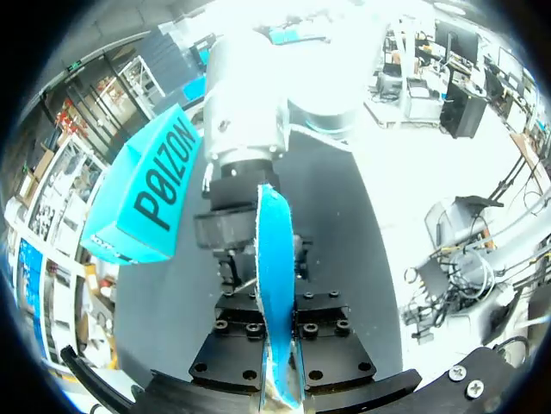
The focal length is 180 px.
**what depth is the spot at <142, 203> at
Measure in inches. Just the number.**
10.8

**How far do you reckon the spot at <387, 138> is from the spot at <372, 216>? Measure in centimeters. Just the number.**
142.7

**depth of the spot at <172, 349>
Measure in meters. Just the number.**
0.220

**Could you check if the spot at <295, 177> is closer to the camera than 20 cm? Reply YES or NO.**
NO.

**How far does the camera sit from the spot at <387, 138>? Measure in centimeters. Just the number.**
127.8

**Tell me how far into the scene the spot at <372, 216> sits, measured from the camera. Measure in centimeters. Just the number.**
26.6

